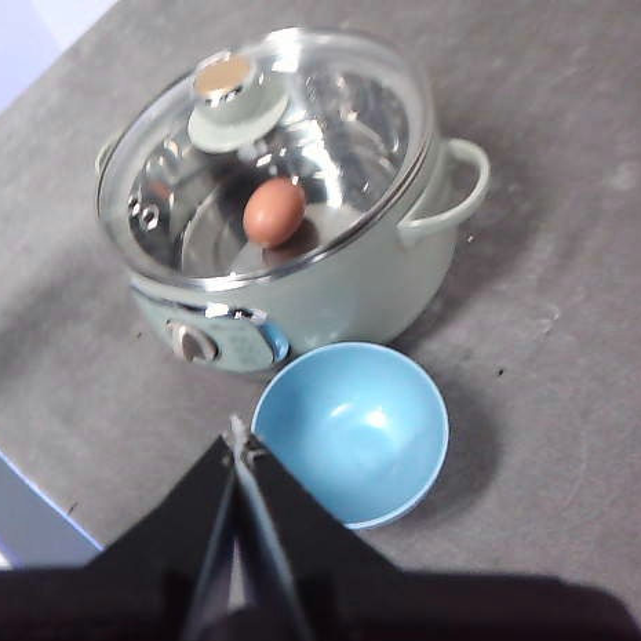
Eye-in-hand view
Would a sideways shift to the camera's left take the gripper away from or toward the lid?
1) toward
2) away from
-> 2
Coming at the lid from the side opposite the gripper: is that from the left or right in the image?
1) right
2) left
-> 1
